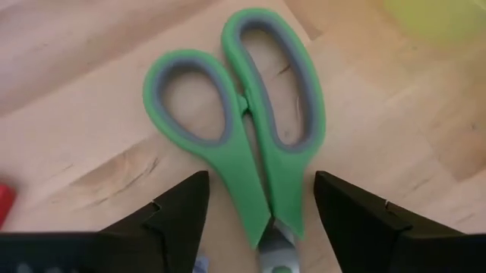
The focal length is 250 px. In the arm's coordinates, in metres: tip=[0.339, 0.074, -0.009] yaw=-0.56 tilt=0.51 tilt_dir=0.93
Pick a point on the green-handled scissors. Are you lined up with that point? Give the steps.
Green-handled scissors: at (225, 152)
Spot straight below the gripper: (265, 179)
Gap right in the image ≈ -0.018 m
Gap up in the image ≈ 0.012 m
Image right, in the arm's axes = (cos(yaw), sin(yaw)) = (cos(-0.56), sin(-0.56)) = (0.847, -0.531)
Image up, in the arm's axes = (-sin(yaw), cos(yaw)) = (0.531, 0.847)
Move = gap right · image right + gap up · image up = -0.018 · (0.847, -0.531) + 0.012 · (0.531, 0.847) = (-0.009, 0.020) m
Target = tip + move = (0.339, 0.074) + (-0.009, 0.020) = (0.330, 0.094) m
Length of the move = √((-0.009)² + 0.020²) = 0.022 m
Lined up (within 0.02 m)? 0.022 ≥ 0.02, so no
